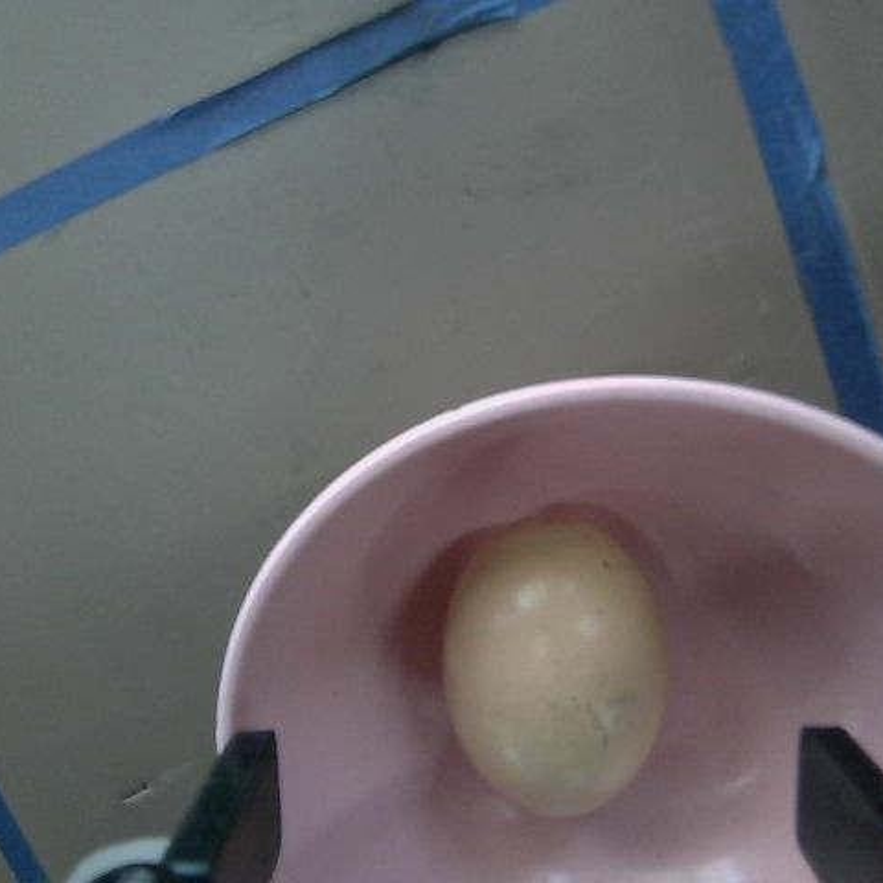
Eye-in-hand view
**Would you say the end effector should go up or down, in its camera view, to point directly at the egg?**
up

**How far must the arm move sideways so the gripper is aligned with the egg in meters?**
right by 0.004

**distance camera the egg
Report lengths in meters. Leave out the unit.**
0.155

